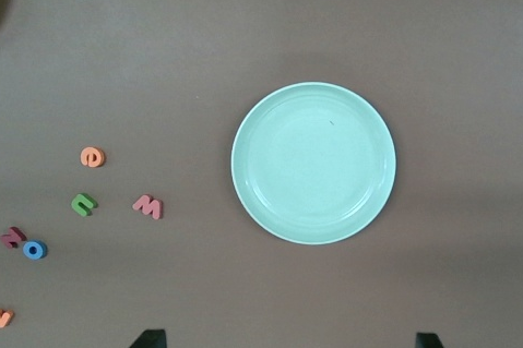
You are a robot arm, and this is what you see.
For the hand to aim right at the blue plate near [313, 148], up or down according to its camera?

up

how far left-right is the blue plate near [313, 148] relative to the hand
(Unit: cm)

right by 0.3cm

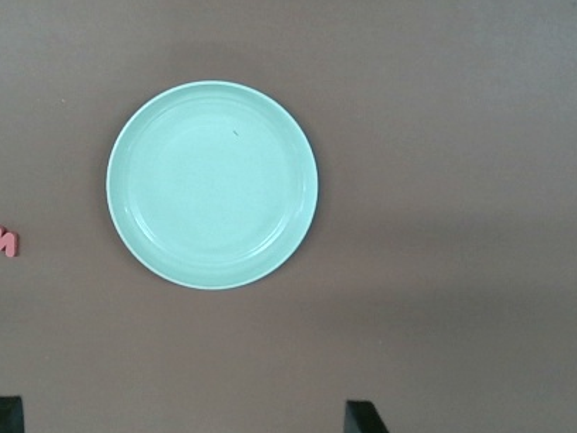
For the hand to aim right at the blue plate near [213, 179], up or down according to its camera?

up

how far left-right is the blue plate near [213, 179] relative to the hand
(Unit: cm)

right by 0.3cm

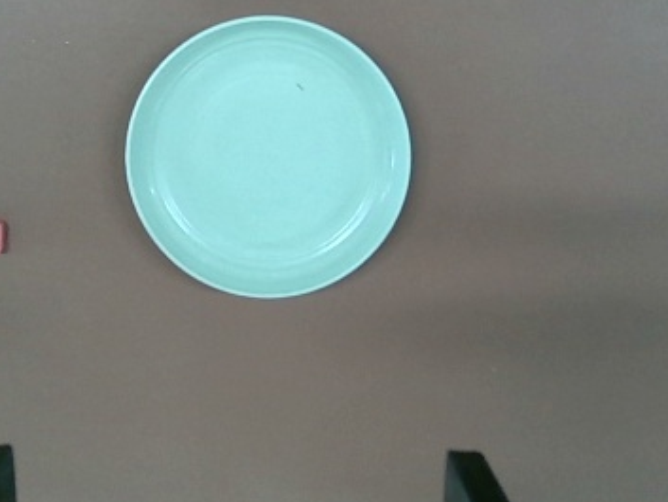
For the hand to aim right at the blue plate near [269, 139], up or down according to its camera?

up

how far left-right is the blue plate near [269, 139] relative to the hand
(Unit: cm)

right by 0.3cm

